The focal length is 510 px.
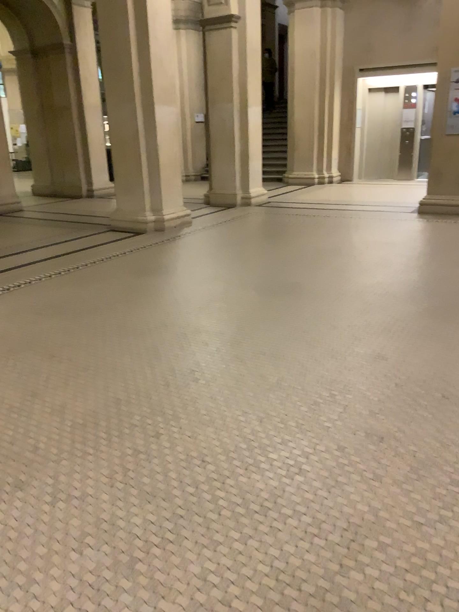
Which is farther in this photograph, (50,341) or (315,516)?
(50,341)

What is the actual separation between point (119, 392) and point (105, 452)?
1.83 ft

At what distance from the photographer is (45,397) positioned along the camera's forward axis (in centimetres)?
282

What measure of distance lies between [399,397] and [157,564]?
155 cm

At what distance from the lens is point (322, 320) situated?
12.4 feet

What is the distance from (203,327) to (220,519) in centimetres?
194

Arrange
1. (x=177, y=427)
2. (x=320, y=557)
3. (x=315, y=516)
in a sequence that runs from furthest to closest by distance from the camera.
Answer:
(x=177, y=427), (x=315, y=516), (x=320, y=557)

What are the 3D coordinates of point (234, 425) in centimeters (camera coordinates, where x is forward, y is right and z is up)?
(249, 3, -62)

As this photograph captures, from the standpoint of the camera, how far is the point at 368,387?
2.80m

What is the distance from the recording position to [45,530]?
187 centimetres

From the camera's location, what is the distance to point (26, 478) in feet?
7.06

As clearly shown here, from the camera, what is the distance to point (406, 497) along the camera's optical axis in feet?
6.46

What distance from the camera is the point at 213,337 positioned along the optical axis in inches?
140

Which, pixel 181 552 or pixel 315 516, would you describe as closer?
pixel 181 552

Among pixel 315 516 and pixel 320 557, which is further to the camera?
pixel 315 516

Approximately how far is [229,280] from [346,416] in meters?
2.51

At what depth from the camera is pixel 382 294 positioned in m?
4.28

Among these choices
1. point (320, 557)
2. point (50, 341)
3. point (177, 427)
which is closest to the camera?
point (320, 557)

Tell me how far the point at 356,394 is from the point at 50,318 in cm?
250

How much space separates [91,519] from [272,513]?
2.25ft

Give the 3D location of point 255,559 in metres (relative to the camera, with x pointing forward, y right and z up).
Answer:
(1.71, 0.09, -0.87)

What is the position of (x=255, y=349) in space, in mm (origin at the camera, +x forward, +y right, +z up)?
(3338, 179, -326)

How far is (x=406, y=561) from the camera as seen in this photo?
1.68 m
